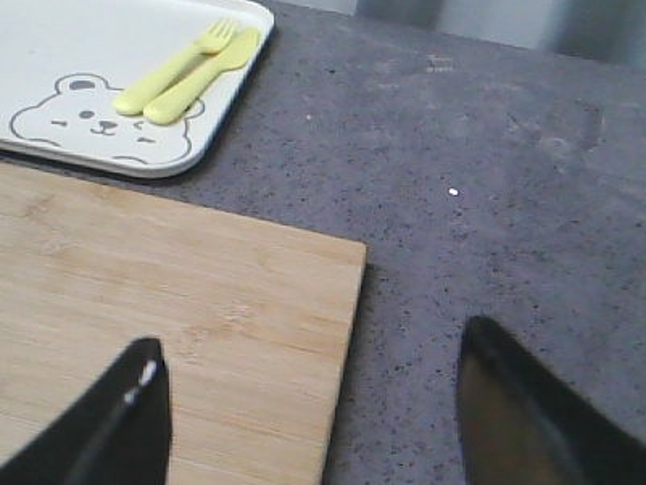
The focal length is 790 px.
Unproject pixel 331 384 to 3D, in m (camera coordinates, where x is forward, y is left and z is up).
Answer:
(0.348, -0.003, -0.060)

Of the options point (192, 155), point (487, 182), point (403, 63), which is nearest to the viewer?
point (192, 155)

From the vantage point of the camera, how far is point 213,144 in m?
0.509

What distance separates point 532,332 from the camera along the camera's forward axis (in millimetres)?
415

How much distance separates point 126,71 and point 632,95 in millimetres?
403

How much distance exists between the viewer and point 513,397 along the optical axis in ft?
0.301

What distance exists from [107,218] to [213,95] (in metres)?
0.167

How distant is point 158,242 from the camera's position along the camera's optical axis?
40.1 cm

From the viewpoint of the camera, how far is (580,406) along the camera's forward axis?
3.54 inches

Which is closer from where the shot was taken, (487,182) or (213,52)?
(487,182)

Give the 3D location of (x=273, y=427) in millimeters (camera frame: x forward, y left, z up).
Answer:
(326, 20, -74)

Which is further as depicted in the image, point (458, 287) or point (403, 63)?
point (403, 63)

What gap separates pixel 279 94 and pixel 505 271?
21.9 centimetres

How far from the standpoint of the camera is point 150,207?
42.1 cm

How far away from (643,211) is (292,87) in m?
0.255

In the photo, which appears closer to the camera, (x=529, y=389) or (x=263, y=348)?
(x=529, y=389)

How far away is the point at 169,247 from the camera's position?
0.400 m

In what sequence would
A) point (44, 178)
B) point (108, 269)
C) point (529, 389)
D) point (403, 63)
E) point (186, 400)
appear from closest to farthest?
point (529, 389), point (186, 400), point (108, 269), point (44, 178), point (403, 63)

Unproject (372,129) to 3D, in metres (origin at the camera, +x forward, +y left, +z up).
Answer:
(0.553, -0.035, 0.079)

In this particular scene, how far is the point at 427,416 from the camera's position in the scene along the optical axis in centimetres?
36.2

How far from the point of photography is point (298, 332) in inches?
14.47

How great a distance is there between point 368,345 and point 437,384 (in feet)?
0.121

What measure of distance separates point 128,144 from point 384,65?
23.9 centimetres
